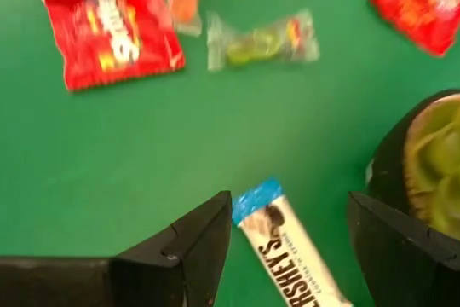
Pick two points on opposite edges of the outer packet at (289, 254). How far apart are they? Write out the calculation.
Real span: about 2.9 cm
Edge pixels: (265, 269), (310, 242)
Span in pixels = sqrt((310 - 265)^2 + (269 - 242)^2) = 52 px
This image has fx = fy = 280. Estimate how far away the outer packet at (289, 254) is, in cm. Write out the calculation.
Distance from the camera = focal length * real span / span in pixels = 280 * 2.9 / 52 = 15.6 cm
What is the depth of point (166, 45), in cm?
18.7
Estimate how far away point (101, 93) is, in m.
0.173
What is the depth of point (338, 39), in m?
0.221
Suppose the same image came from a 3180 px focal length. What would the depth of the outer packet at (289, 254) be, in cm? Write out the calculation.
Distance from the camera = focal length * real span / span in pixels = 3180 * 2.9 / 52 = 177.3 cm
